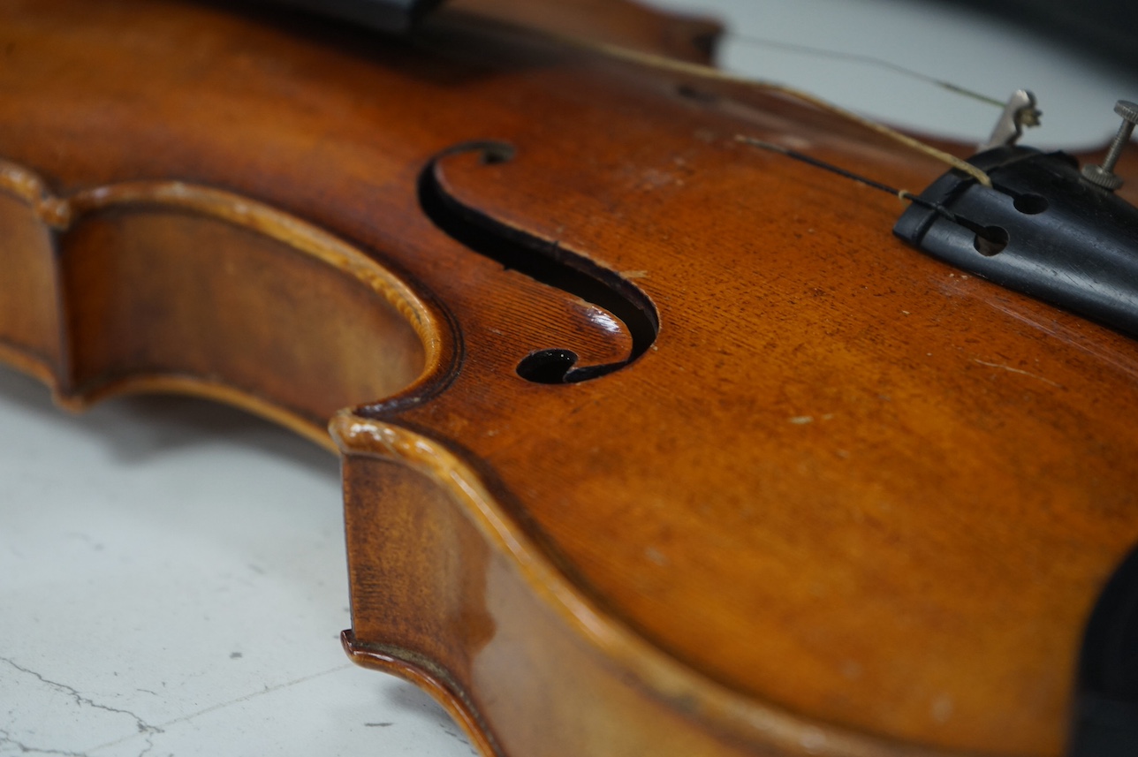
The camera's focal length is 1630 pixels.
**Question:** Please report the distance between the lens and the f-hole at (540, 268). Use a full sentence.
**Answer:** From the viewpoint of this photo, the f-hole at (540, 268) is 29.0 cm away.

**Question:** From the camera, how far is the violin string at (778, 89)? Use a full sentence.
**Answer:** Seen from the camera, the violin string at (778, 89) lies at a depth of 31.6 cm.

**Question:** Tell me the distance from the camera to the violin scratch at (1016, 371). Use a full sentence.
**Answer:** The camera is separated from the violin scratch at (1016, 371) by 24.7 cm.

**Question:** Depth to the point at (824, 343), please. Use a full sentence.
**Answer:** The depth at the point at (824, 343) is 25.0 cm.

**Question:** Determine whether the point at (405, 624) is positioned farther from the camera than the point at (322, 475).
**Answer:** no

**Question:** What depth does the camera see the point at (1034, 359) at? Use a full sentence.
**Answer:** Looking through the camera, the point at (1034, 359) is about 25.0 cm away.

